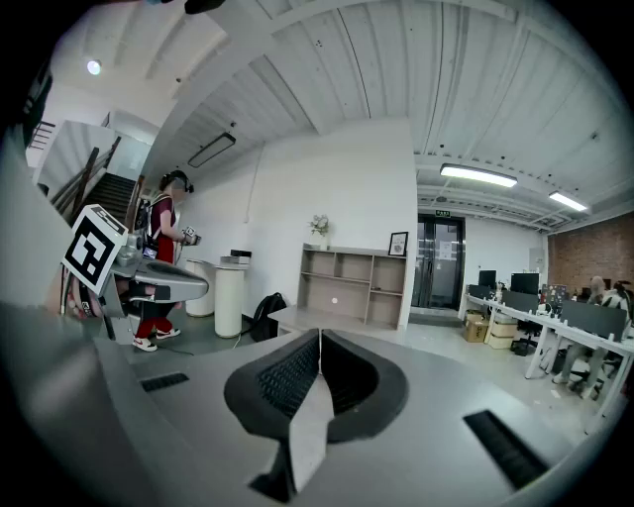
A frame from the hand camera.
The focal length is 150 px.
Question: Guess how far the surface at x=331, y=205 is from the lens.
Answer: Its depth is about 144.0 centimeters.

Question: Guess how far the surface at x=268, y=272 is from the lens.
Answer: Its depth is about 167.1 centimeters.

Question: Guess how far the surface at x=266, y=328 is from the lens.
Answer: Its depth is about 130.8 centimeters.

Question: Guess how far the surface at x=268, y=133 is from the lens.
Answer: Its depth is about 176.1 centimeters.

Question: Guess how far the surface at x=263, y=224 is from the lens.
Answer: Its depth is about 176.6 centimeters.

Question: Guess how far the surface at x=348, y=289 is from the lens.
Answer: Its depth is about 132.1 centimeters.

